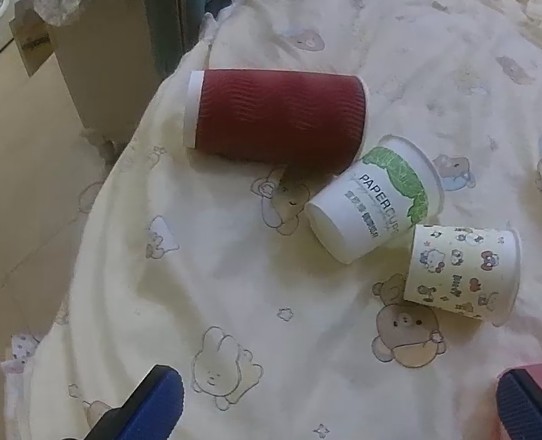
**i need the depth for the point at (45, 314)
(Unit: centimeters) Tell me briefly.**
Around 80.2 centimeters.

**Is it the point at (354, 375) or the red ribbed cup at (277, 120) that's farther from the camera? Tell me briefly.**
Farther: the red ribbed cup at (277, 120)

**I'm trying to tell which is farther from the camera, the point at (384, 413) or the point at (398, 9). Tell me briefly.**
It's the point at (398, 9).

